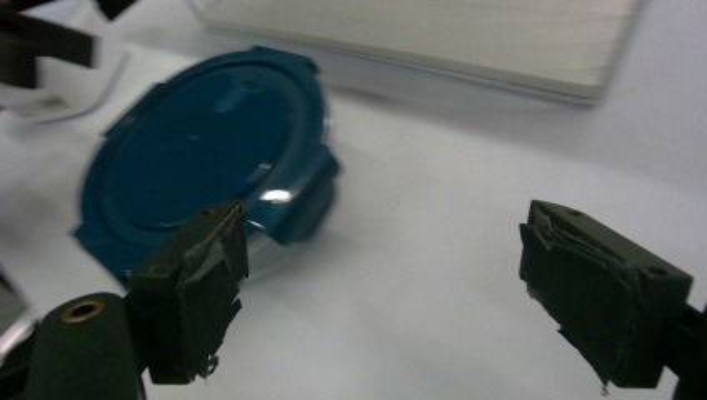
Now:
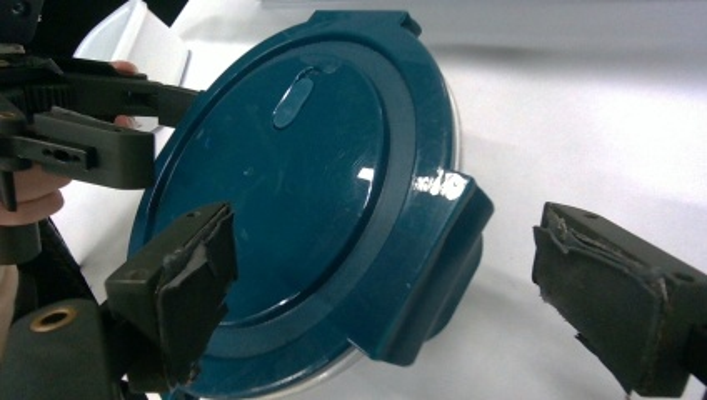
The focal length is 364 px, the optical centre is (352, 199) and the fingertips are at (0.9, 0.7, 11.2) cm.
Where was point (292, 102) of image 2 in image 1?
[230, 99]
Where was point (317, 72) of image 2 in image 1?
[250, 85]
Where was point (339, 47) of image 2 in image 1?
[267, 72]
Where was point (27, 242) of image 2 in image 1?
out of view
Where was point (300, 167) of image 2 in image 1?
[233, 140]
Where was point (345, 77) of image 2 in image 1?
[268, 90]
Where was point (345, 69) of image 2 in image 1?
[270, 87]
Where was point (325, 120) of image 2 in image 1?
[252, 114]
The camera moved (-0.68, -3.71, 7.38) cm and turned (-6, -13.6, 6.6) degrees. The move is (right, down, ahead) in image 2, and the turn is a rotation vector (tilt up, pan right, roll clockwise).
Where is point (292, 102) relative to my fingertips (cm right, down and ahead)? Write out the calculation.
Same point in image 1: (230, 99)
Lens distortion: small
With the camera's turn undone = (230, 99) rotated by (6, 13.6, -6.6) degrees = (306, 73)
Shift in y = 73 - 102 = -29 px
Pixels from centre = 73 - 199 = -126 px
Depth = (focal length * move down - pixels from centre * move ahead) / shift = (364 * (-3.71) - (-126) * 7.38) / (-29) = (-1350.44 - (-929.88)) / (-29) = -420.56 / (-29) = 14.5 cm
Right of the camera = (x - centre x) * depth / focal length = (292 - 352) * 14.5 / 364 = -2.4 cm
Down from the camera = (y - centre y) * depth / focal length = (102 - 199) * 14.5 / 364 = -3.9 cm
Offset = (right, down, depth) - fingertips = (-2.4, -3.9, 14.5) - (0.9, 0.7, 11.2) = (-3.3, -4.6, 3.3) cm
Would the fingertips close on that exact spot? no
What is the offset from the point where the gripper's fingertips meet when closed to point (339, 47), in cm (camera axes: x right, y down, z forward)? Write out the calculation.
Same point in image 1: (267, 72)
Lens distortion: small
With the camera's turn undone = (267, 72) rotated by (6, 13.6, -6.6) degrees = (337, 38)
Shift in y = 38 - 47 = -9 px, too small to triangulate
Estimated depth ~ 13.5 cm
Right of the camera = (x - centre x) * depth / focal length = (339 - 352) * 13.5 / 364 = -0.5 cm
Down from the camera = (y - centre y) * depth / focal length = (47 - 199) * 13.5 / 364 = -5.6 cm
Offset = (right, down, depth) - fingertips = (-0.5, -5.6, 13.5) - (0.9, 0.7, 11.2) = (-1.4, -6.3, 2.3) cm
Would the fingertips close on that exact spot? no
